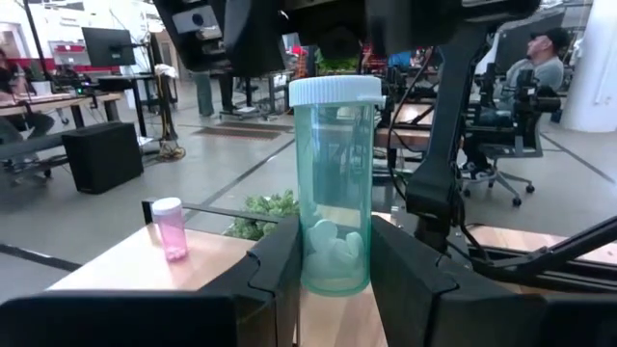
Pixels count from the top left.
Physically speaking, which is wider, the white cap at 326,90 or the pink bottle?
pink bottle
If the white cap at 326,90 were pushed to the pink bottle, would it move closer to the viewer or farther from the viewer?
farther
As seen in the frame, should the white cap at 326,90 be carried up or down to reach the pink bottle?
down
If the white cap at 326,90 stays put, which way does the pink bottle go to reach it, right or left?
right
